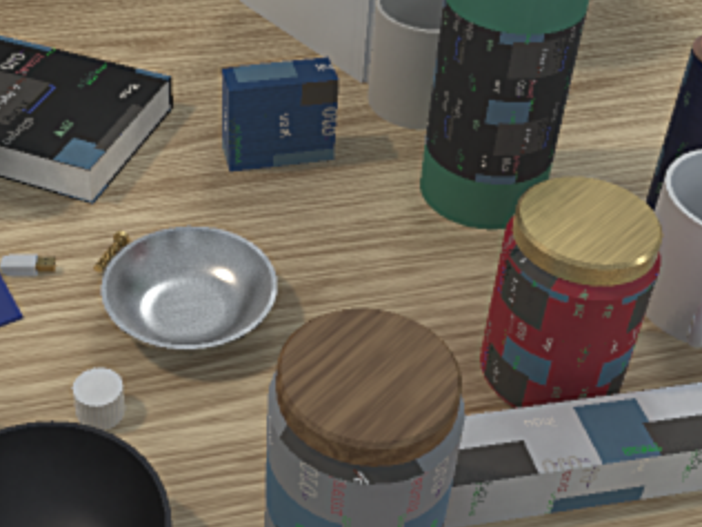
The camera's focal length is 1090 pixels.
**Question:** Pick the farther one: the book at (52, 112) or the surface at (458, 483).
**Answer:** The book at (52, 112)

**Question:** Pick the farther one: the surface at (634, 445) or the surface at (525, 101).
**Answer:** The surface at (525, 101)

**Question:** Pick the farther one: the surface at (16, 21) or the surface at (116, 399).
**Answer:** The surface at (16, 21)

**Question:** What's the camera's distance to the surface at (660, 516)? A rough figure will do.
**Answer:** Approx. 60 cm

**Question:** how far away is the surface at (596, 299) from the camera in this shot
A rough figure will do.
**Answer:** Approx. 57 cm

